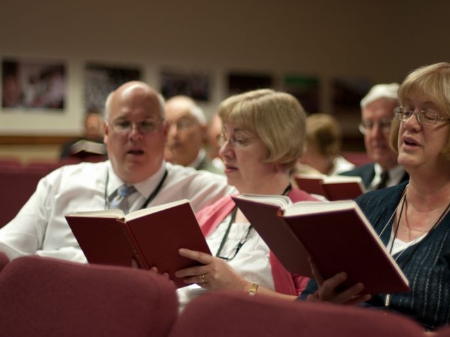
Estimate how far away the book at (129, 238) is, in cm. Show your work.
Opposite edges: (83, 253), (205, 239)
Actual span: about 29.1 cm
Span in pixels = sqrt((205 - 83)^2 + (253 - 239)^2) = 123 px
Focal length: about 1090 px
Distance = focal length * actual span / span in pixels = 1090 * 29.1 / 123 = 257.9 cm
